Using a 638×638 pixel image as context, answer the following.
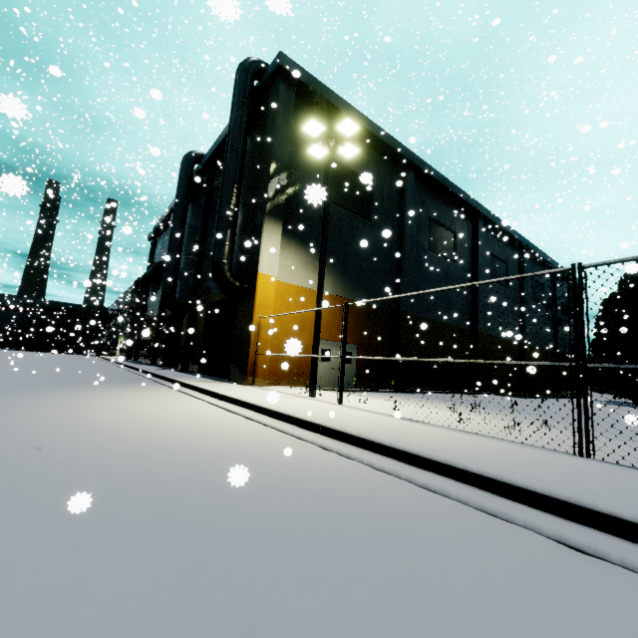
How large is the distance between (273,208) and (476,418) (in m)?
11.9

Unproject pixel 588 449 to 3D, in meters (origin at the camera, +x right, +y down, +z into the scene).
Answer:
(4.02, 1.94, 4.75)

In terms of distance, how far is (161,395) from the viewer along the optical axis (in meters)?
10.4

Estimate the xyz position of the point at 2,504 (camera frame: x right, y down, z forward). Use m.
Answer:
(-2.58, 1.51, 2.60)

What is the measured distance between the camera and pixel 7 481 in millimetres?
3014

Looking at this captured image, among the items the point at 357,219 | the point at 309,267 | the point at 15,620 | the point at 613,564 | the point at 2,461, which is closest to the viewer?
the point at 15,620

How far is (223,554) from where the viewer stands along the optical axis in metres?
2.15

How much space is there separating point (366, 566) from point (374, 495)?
1.27 m

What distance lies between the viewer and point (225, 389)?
11281 mm

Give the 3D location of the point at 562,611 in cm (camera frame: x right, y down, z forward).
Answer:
(143, 172, 187)

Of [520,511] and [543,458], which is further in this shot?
[543,458]

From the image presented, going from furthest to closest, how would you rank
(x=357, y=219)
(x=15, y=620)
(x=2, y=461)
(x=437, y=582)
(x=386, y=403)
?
(x=357, y=219)
(x=386, y=403)
(x=2, y=461)
(x=437, y=582)
(x=15, y=620)

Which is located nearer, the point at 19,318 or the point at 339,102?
the point at 339,102

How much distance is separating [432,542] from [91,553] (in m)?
2.41

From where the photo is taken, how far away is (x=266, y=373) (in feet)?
46.2

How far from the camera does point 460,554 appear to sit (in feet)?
7.84

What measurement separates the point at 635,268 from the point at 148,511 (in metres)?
5.70

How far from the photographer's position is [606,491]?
3248 mm

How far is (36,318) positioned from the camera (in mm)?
69125

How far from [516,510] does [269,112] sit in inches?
718

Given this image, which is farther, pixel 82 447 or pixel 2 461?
pixel 82 447

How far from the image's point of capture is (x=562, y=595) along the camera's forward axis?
2.01m

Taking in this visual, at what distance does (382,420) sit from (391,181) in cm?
1870
